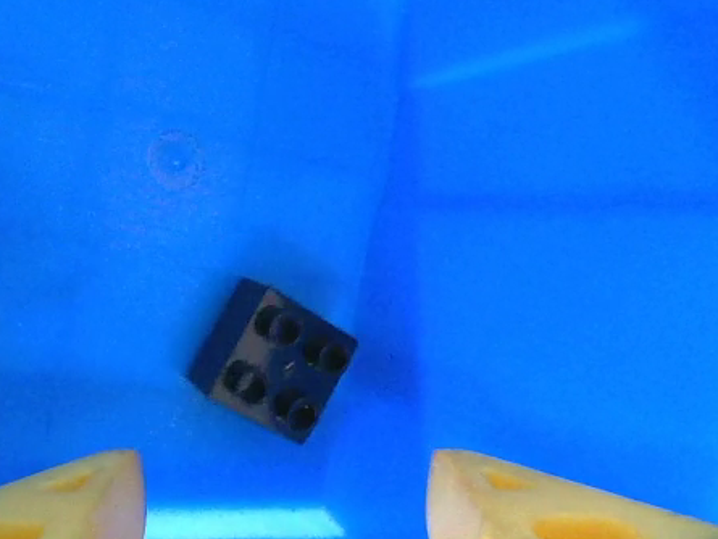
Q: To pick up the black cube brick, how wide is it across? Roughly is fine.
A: approximately 4 cm
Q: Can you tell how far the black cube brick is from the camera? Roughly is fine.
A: approximately 16 cm
